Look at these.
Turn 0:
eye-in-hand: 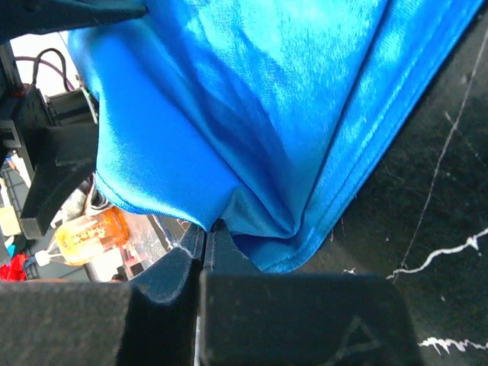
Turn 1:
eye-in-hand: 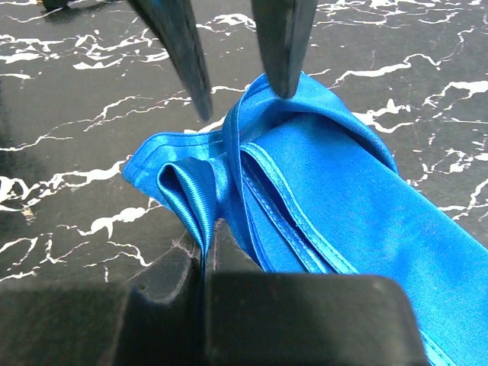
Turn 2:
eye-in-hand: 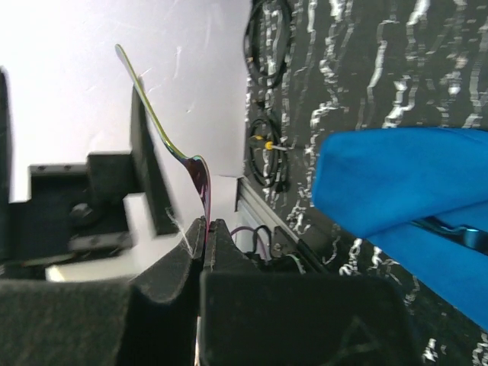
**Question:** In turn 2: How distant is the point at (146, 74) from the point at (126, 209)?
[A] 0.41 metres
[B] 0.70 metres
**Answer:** [A]

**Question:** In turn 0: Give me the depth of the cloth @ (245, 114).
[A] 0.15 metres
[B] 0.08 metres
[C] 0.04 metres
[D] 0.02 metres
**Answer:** [A]

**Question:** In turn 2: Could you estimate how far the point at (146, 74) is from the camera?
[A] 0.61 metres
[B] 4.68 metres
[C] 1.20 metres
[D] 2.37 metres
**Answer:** [A]

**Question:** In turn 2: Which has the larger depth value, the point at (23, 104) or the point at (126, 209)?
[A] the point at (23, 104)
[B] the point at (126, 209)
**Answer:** [A]

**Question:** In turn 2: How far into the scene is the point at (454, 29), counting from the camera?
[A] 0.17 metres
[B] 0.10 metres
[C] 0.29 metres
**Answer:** [C]

